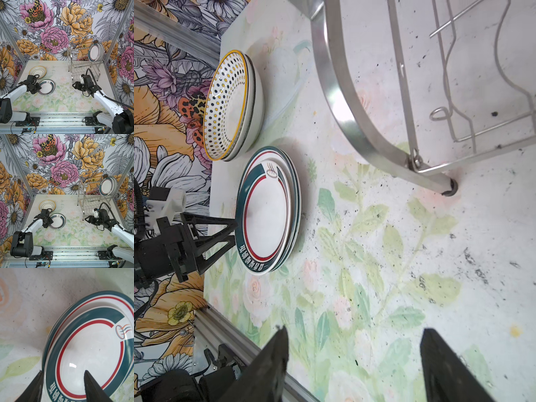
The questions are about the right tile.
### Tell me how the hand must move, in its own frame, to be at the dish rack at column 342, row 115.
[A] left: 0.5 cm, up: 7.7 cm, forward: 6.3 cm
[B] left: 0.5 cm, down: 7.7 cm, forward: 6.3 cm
[A]

